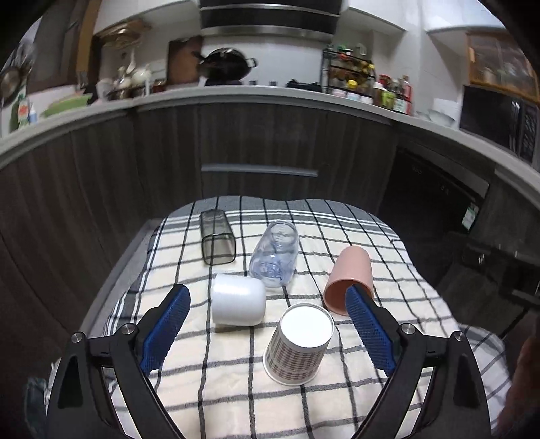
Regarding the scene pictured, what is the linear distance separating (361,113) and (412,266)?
0.797m

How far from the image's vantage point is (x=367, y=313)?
8.4 cm

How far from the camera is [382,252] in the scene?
0.419 metres

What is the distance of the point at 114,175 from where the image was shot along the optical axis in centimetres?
76.4

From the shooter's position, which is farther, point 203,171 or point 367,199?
point 367,199

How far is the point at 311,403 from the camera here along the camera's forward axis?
0.571 feet

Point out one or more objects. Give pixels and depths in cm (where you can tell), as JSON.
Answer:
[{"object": "smoky square tumbler", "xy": [216, 241]}, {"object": "clear printed glass", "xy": [275, 258]}, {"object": "pink cup", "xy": [351, 279], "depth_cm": 25.5}, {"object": "checked cloth", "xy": [236, 398], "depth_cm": 17.6}]

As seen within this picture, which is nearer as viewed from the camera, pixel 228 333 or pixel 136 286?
pixel 228 333

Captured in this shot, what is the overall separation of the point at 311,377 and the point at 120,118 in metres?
1.160

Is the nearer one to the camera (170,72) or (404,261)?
(404,261)

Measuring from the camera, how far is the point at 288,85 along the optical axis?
937 mm

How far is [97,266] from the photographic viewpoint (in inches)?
26.32

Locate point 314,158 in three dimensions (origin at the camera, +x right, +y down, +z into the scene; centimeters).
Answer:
(23.1, -35.0, 97.5)

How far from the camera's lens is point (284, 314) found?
187 mm

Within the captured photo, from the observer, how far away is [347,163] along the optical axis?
3.222 ft

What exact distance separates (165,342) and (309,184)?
105.4 centimetres

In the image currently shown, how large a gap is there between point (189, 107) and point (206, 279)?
859mm

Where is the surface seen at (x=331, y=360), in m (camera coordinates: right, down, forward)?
(0.083, 0.172, 0.222)
